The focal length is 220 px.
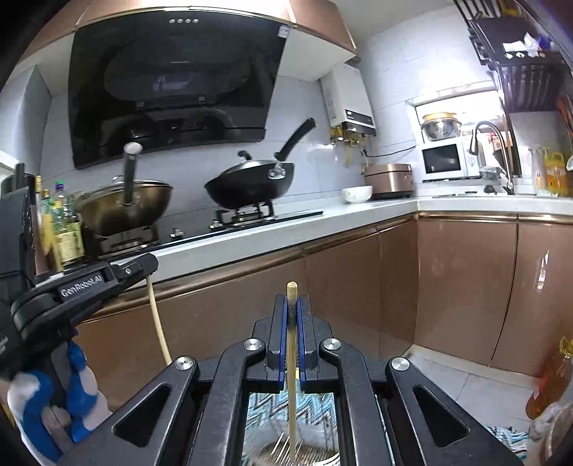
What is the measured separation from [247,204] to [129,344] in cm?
52.9

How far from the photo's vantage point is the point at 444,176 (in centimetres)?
107.1

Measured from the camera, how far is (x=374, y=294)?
2.219 feet

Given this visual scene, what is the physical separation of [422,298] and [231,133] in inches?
45.08

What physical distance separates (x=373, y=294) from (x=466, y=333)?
54.3cm

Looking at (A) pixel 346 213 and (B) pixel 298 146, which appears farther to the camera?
(B) pixel 298 146

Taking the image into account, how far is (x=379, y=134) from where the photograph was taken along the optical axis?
1.382 metres

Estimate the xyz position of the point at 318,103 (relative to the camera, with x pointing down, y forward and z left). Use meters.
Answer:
(-0.910, 1.211, -0.175)

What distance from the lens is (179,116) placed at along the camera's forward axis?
0.683m

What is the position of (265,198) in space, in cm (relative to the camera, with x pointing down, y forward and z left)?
(-14.6, 69.3, 8.3)

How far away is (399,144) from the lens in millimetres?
1290

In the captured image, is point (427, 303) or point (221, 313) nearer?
point (221, 313)

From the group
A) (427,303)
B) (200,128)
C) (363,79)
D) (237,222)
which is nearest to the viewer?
(237,222)

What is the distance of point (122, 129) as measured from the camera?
570 millimetres

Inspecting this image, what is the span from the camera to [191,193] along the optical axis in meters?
0.876

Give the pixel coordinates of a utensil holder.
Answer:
[297, 453]

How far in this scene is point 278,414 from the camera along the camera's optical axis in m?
0.344

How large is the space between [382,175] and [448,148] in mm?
485
